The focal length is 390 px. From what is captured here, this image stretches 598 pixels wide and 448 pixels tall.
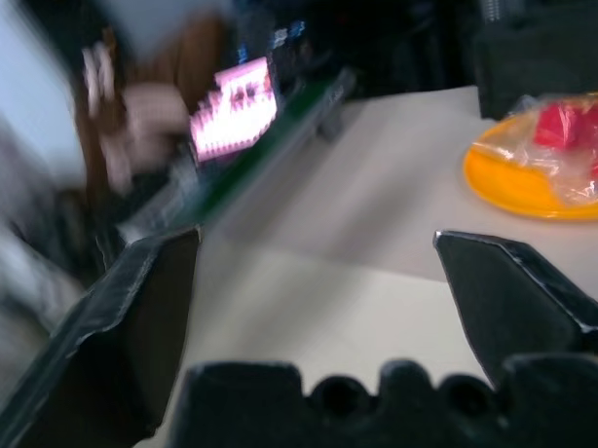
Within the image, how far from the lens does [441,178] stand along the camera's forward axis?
434 mm

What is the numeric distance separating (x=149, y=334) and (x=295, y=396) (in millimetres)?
31

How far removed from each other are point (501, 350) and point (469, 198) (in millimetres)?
347

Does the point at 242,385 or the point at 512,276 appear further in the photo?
the point at 512,276

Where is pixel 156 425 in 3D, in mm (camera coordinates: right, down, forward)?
(-26, 37, 70)

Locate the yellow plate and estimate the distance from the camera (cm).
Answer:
[533,176], 36.2 cm

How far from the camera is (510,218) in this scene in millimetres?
351

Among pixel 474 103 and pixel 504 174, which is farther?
pixel 474 103

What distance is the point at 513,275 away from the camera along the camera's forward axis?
0.073 metres

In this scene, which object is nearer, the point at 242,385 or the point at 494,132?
the point at 242,385

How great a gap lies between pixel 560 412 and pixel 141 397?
0.204ft

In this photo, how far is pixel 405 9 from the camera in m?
0.802

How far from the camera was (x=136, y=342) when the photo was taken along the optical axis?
0.063 meters

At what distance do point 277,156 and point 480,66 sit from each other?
27.0 centimetres

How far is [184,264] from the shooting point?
8.7 cm

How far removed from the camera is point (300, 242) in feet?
1.479

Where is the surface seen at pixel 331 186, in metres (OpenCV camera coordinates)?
(0.044, -0.051, 0.521)

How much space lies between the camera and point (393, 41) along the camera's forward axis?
0.838 metres
